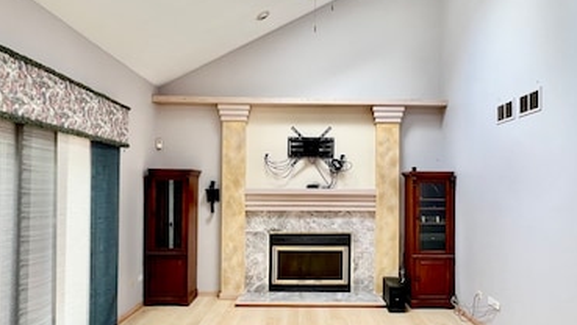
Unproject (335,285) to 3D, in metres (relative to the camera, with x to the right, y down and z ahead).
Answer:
(0.63, 1.63, 5.69)

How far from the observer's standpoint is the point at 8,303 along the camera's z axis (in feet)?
9.25

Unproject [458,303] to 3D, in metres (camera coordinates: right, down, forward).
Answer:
(2.00, 1.66, 4.94)

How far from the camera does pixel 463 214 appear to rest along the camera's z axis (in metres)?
4.95

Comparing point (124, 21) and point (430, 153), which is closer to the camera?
point (124, 21)

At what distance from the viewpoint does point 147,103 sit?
219 inches

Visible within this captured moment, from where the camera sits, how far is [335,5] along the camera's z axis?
19.6 ft

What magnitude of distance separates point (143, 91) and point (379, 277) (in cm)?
376

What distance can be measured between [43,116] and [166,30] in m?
1.75

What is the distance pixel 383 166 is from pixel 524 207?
231cm

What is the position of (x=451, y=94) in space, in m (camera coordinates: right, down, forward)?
(2.05, -0.85, 5.45)

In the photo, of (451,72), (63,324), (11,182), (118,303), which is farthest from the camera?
(451,72)

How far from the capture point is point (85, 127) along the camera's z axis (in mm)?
3674

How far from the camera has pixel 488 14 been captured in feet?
14.3

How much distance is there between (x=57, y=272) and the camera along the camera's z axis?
3.38m

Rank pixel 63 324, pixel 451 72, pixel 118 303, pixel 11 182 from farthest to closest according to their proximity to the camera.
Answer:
pixel 451 72 → pixel 118 303 → pixel 63 324 → pixel 11 182

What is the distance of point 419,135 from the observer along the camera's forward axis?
19.1 feet

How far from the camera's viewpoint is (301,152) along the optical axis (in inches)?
227

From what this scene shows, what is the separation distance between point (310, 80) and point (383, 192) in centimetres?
179

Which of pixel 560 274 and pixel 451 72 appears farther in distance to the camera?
pixel 451 72

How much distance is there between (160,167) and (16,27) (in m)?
3.00

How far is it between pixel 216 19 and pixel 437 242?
361cm

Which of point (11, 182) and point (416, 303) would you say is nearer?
point (11, 182)
